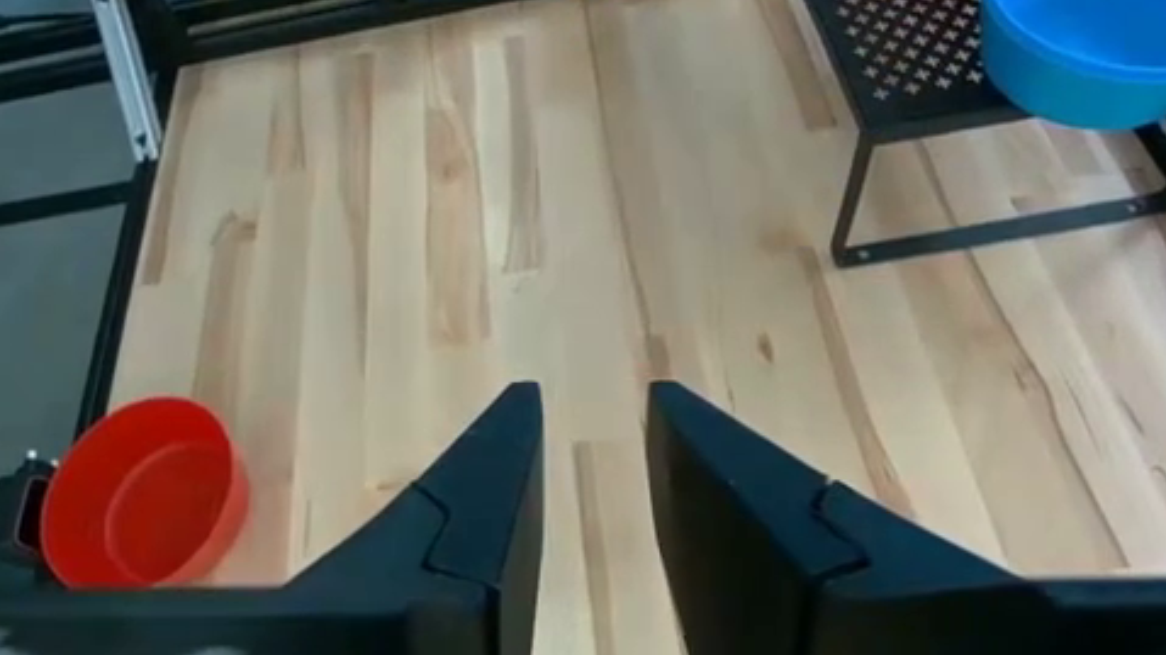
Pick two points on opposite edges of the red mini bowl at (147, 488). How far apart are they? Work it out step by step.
Real size ≈ 12.0 cm
Opposite edges: (47, 493), (247, 493)
Size in pixels = 247 - 47 = 200 px
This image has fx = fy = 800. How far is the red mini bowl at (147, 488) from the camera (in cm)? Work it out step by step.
Depth = focal length × real size / size in pixels = 800 × 12.0 / 200 = 48.0 cm
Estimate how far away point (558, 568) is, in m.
0.446
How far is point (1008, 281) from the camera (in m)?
0.490
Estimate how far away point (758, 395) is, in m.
0.479
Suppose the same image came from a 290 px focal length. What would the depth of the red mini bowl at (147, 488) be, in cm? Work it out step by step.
Depth = focal length × real size / size in pixels = 290 × 12.0 / 200 = 17.4 cm
